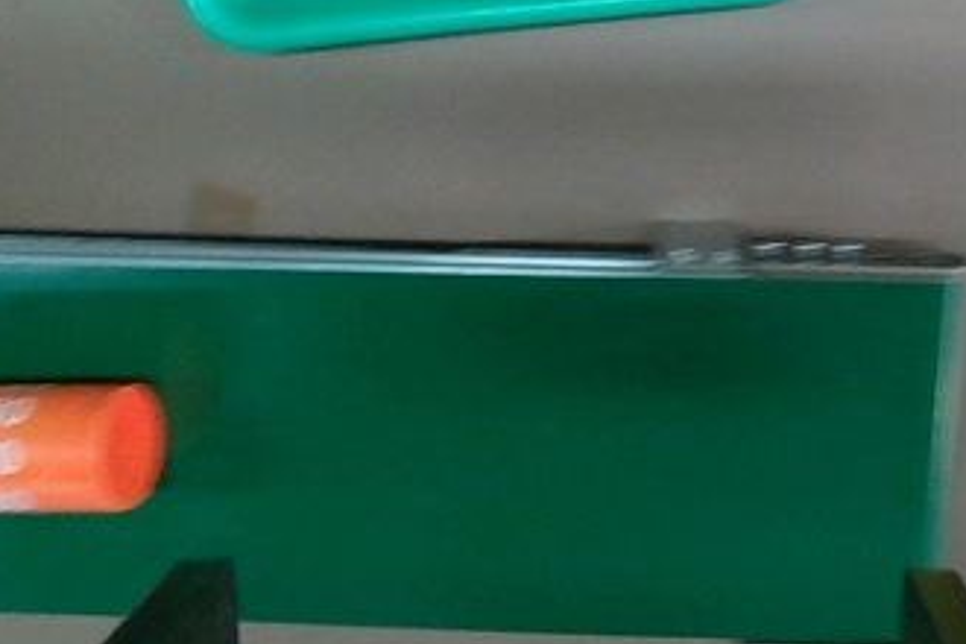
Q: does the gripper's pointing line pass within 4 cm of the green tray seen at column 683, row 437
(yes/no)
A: no
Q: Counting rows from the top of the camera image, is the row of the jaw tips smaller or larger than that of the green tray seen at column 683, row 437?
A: larger
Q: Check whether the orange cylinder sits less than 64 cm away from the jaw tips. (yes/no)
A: yes
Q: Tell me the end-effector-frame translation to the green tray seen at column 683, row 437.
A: 2.4 cm to the right; 6.5 cm down; 25.7 cm forward
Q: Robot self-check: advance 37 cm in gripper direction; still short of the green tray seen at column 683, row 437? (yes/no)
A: no
